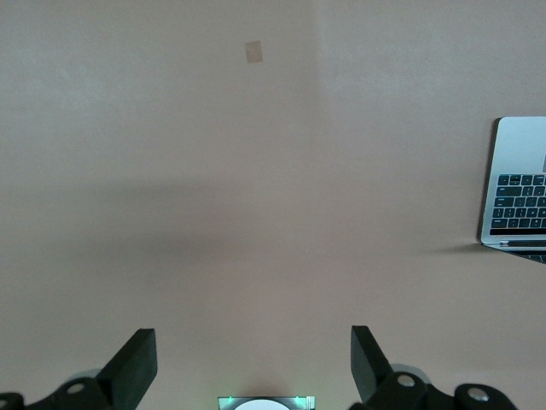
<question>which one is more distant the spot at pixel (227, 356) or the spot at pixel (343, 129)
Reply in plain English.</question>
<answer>The more distant is the spot at pixel (227, 356).</answer>
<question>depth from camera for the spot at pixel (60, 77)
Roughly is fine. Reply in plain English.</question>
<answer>Looks like 51cm.</answer>
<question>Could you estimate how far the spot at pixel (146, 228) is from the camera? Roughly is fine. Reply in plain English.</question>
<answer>The depth is 57cm.</answer>
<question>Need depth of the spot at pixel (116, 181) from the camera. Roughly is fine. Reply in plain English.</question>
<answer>I'd say 55cm.</answer>
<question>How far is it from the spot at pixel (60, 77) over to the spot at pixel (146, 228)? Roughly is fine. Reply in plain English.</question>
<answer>Just about 27cm.</answer>
